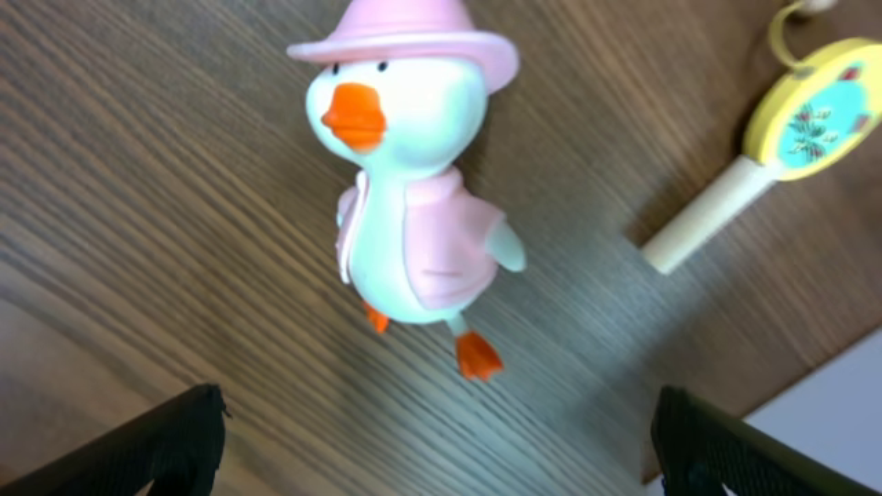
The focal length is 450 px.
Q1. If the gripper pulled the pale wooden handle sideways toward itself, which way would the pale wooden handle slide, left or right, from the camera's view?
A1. Left.

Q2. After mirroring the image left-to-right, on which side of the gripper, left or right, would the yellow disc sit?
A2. Left.

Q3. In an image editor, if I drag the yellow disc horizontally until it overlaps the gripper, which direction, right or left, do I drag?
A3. Left.

